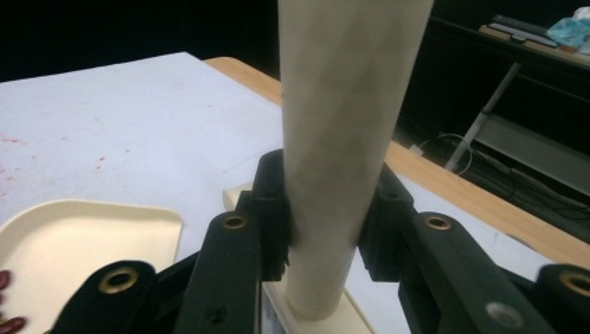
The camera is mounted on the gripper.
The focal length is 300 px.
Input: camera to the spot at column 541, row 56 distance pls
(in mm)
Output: 805
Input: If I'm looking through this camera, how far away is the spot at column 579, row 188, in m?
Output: 1.326
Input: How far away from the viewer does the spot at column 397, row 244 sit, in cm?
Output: 8.0
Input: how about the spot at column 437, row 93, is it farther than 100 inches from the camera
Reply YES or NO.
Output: NO
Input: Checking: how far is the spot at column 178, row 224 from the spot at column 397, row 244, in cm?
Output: 20.3
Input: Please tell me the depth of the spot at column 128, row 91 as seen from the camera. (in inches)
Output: 15.1
